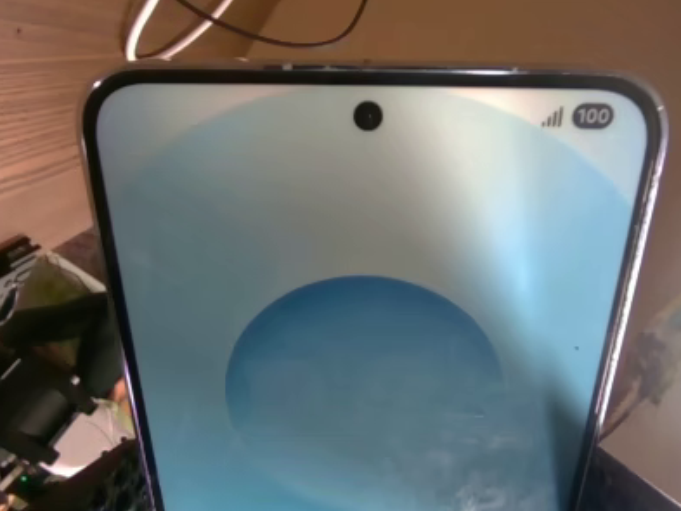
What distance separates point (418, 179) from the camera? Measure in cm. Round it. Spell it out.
seven centimetres

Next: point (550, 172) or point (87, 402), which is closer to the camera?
point (550, 172)

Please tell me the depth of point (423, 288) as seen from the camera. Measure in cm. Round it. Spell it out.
eight centimetres

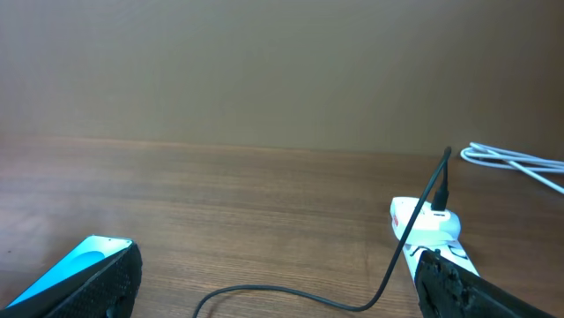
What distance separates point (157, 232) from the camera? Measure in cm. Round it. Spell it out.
thirty-nine centimetres

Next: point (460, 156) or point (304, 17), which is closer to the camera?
point (304, 17)

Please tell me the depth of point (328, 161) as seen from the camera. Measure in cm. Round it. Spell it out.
fifty-nine centimetres

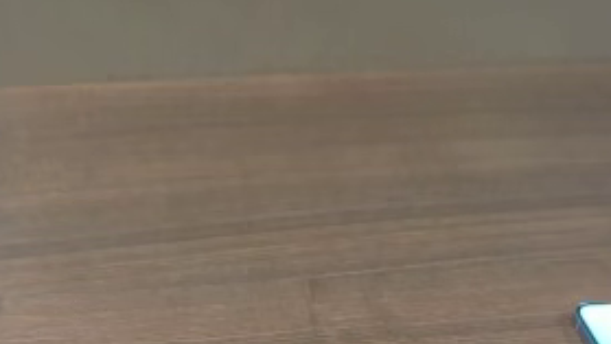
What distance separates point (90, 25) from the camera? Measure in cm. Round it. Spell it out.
fifty-eight centimetres

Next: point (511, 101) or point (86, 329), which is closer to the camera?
point (86, 329)

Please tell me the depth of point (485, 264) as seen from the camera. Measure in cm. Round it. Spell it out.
forty-one centimetres

